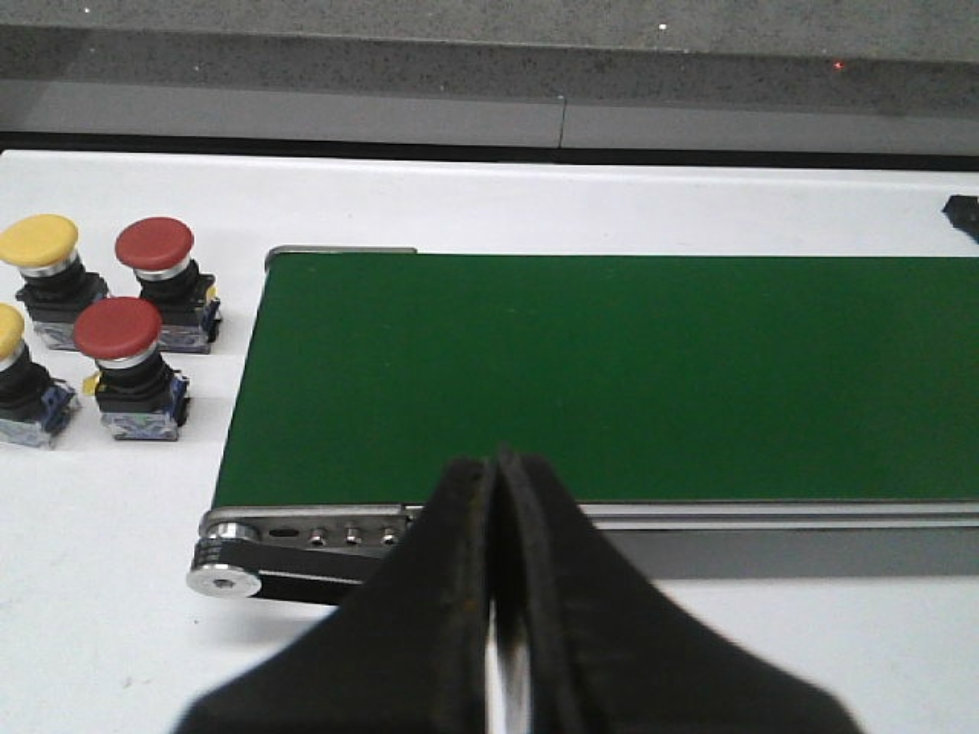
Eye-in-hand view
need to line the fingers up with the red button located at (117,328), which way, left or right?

left

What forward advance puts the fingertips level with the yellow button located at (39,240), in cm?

28.5cm

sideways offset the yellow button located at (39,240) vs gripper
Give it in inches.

8.9in left

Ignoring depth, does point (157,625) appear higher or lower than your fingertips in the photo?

lower

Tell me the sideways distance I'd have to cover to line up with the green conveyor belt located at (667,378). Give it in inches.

3.4in right

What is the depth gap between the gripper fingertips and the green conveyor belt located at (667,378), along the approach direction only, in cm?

22.8cm

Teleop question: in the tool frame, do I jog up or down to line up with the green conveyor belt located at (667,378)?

down

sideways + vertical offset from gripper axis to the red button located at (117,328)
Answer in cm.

16.9cm left, 4.8cm down

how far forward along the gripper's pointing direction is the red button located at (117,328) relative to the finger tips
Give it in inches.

9.2in

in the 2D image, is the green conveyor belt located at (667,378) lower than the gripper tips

no

